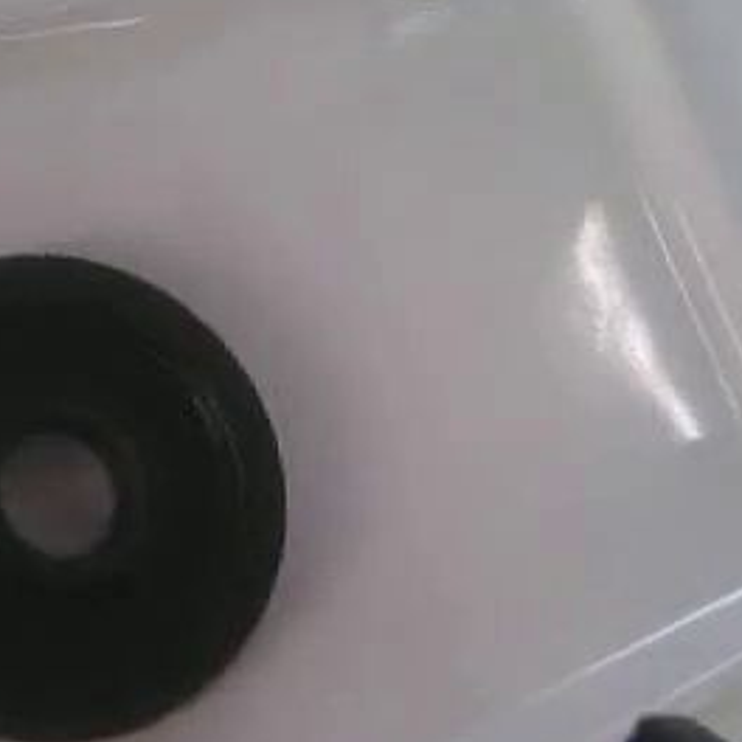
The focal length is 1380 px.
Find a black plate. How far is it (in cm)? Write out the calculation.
Location: (46, 496)
Edges: (46, 257), (46, 740)
Span in pixels = 740 - 257 = 483 px
Real span ≈ 10.2 cm
Depth = focal length · real span / span in pixels = 1380 · 10.2 / 483 = 29.1 cm
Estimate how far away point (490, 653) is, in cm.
32.8
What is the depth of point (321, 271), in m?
0.339
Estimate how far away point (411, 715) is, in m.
0.316
